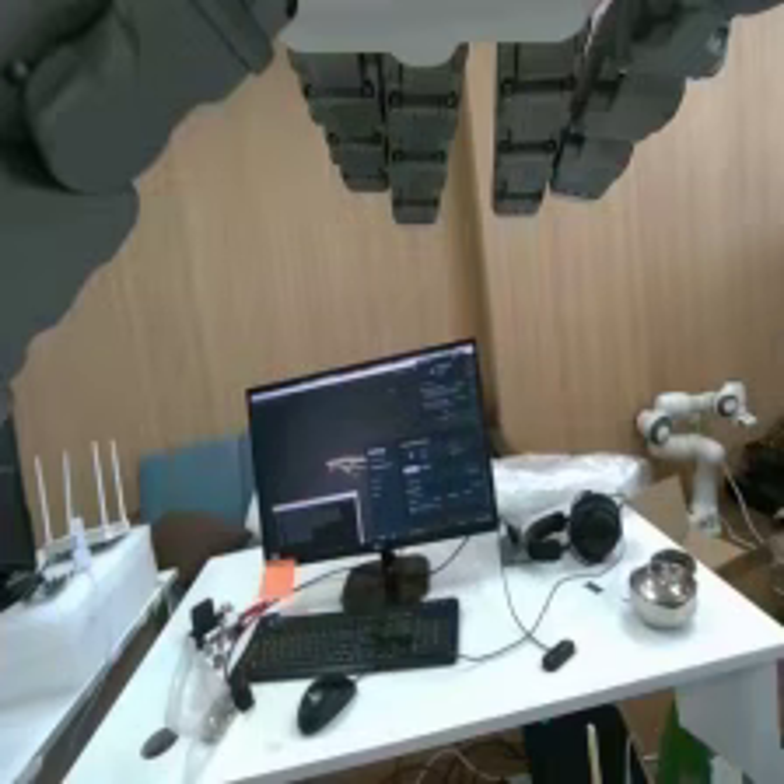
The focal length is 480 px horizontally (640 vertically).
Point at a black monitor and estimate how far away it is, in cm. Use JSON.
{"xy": [386, 456], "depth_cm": 109.0}
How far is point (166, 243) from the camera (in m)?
2.714
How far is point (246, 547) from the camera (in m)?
2.180
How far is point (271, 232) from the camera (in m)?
2.727
